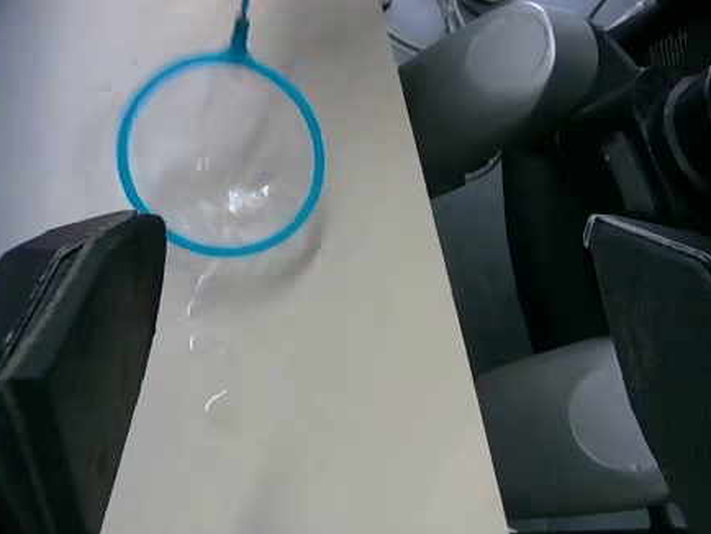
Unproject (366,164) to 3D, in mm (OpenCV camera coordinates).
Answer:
(4, -43, 269)

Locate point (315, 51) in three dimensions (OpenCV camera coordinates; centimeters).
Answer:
(-1.8, -9.8, 29.2)

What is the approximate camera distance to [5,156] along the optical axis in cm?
23.5

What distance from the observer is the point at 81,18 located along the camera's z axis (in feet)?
0.892

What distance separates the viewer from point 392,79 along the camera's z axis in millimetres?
294

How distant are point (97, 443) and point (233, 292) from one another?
16.2cm

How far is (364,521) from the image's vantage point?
206 mm

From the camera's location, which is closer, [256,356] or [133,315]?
[133,315]

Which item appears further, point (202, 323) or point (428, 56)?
point (428, 56)

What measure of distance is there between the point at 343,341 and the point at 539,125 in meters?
0.281

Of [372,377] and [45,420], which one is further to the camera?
[372,377]

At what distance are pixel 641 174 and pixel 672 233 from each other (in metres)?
0.307

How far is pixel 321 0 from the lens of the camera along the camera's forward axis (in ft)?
1.010

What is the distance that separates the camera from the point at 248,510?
0.657 feet

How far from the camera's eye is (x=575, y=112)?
1.433ft

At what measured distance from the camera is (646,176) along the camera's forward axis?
1.194ft

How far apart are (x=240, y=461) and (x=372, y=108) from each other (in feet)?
0.519

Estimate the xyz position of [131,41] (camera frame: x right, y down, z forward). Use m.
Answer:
(-0.096, -0.097, 0.272)

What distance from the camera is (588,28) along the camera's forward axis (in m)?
0.435

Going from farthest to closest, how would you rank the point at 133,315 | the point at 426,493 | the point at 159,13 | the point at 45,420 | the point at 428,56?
the point at 428,56
the point at 159,13
the point at 426,493
the point at 133,315
the point at 45,420

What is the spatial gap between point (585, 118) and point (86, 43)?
0.299 m

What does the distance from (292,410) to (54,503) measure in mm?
154

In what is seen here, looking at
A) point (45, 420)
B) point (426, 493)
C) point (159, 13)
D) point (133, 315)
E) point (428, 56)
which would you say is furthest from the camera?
point (428, 56)
